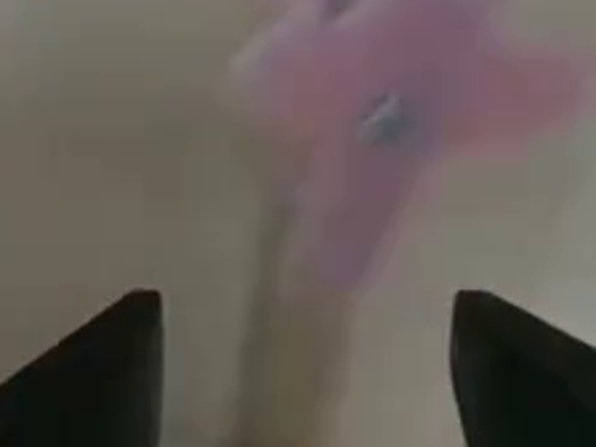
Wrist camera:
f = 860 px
Question: Tell me the distance between the camera and the pink stapler remover at (403, 62). I need it in metres.
Answer: 0.120 m.

Question: Taking 0.26 m as the threshold, is pixel (301, 168) beyond it from the camera? (Y/N)
Answer: N.

Question: How much farther away does pixel (259, 405) sit than pixel (592, 73) in metres?
Answer: 0.022 m.

Question: So how far away from us is pixel (49, 368) in this picture in metres?
Answer: 0.080 m.

